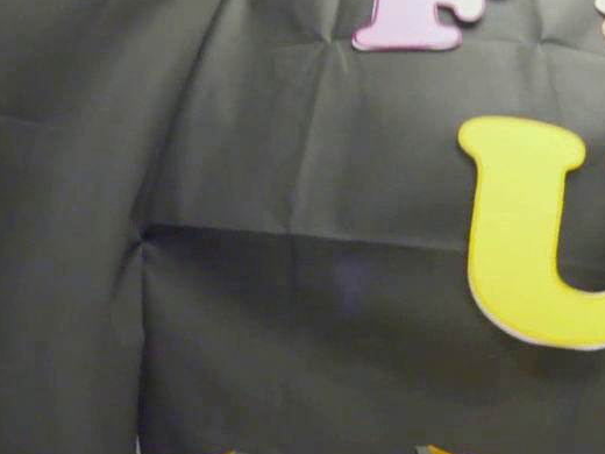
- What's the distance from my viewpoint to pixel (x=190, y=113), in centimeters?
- around 75.1 centimeters
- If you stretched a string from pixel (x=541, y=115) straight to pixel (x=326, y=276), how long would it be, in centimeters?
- around 45.1 centimeters
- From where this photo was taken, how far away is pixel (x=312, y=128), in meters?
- around 0.633 meters
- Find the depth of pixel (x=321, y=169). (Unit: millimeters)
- around 607 millimeters
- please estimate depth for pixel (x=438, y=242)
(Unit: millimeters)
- around 504 millimeters
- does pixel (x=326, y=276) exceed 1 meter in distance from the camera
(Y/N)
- N
